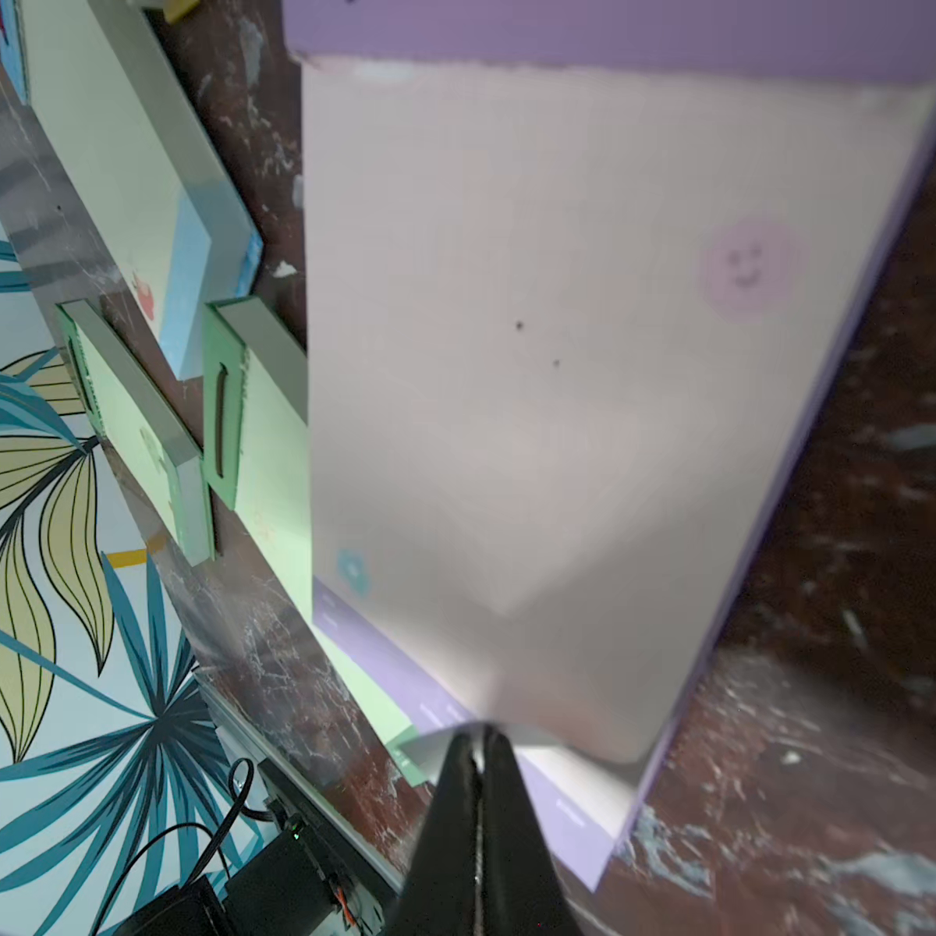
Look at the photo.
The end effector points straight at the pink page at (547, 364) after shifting 1 cm right and 7 cm up.
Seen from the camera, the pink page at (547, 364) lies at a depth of 8 cm.
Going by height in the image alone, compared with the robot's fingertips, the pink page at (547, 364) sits higher.
